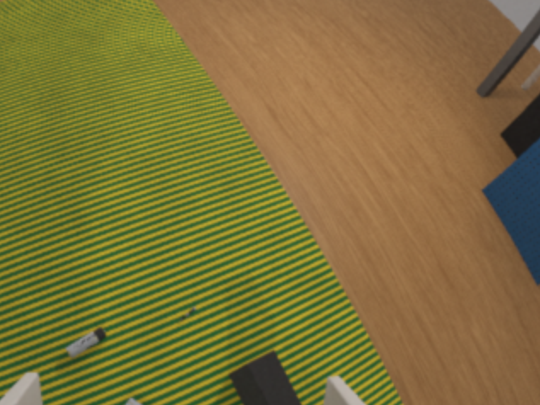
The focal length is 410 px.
Out of the box at 264,388 and the spot at 111,302, the one further from the camera is the spot at 111,302.
The estimated distance from the box at 264,388 to the battery at 86,342 is 8.3 in.
The distance from the camera to the battery at 86,342 comes out to 16.0 in.
The distance separating the spot at 430,235 and the spot at 19,45 is roughly 59.0 in.
The spot at 513,259 sits 65.2 in from the camera.
Seen from the camera, the spot at 19,45 lies at a depth of 25.0 in.
Looking at the spot at 430,235 and the spot at 157,68, the camera sits closer to the spot at 157,68.
Between the spot at 145,317 and the spot at 402,28, the more distant from the lens is the spot at 402,28.
